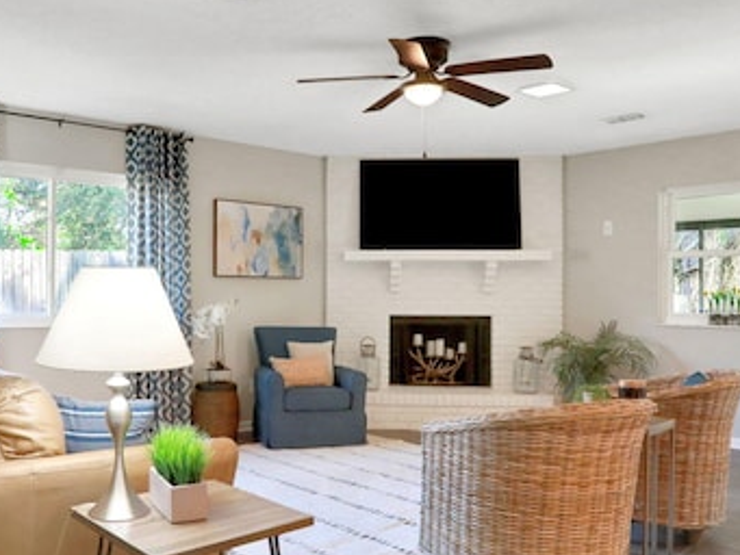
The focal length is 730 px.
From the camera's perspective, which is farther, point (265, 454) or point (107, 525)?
point (265, 454)

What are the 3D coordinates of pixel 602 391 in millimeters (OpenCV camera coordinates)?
(1022, 513, 3415)

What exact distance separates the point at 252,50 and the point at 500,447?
2.43 m

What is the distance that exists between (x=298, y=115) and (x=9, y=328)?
2545 millimetres

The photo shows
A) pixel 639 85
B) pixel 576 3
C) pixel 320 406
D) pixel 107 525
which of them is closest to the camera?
pixel 107 525

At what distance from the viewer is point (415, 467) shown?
16.5 feet

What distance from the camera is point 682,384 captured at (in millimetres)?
3730

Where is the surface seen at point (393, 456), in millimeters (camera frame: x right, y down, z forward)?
(157, 1302, 5344)

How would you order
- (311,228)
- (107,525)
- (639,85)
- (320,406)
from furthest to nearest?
(311,228), (320,406), (639,85), (107,525)

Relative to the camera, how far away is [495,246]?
6864mm

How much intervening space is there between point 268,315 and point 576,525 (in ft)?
13.7

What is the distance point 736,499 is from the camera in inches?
178

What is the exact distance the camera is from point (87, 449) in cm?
230

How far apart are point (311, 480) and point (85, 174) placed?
9.13ft

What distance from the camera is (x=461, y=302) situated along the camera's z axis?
6997 millimetres

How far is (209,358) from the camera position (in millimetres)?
5945

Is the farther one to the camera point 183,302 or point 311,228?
point 311,228

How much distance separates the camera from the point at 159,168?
555cm

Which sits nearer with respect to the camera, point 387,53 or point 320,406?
point 387,53

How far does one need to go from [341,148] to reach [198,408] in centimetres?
257

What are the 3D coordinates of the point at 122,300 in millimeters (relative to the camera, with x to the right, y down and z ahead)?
(-666, 61, 1899)

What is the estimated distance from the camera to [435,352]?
7013mm

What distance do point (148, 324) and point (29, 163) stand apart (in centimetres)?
368
